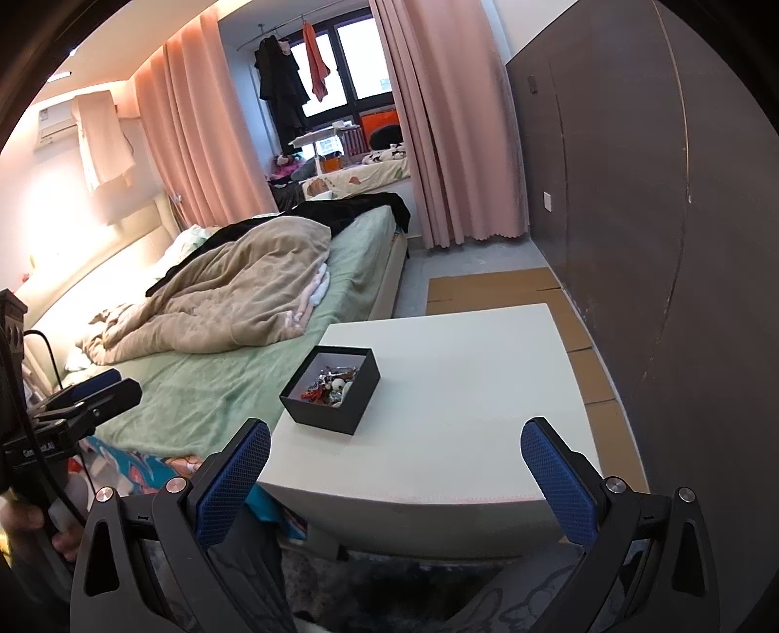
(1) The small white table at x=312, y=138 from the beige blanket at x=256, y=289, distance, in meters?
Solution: 1.594 metres
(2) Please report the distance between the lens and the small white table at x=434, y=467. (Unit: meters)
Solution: 0.325 metres
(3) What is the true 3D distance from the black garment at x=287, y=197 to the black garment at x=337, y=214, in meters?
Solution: 0.861 metres
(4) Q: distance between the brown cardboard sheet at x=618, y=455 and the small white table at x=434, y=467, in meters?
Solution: 0.674 metres
